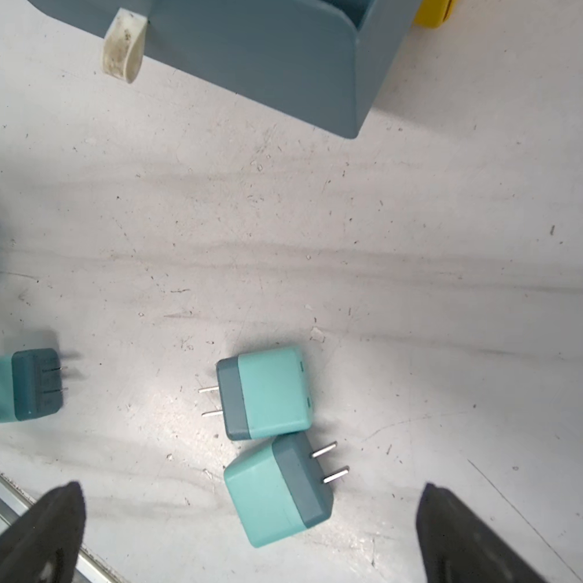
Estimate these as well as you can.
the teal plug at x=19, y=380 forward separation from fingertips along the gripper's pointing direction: 5.2 in
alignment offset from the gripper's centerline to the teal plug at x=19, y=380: 5.8 in left; 2.8 in down
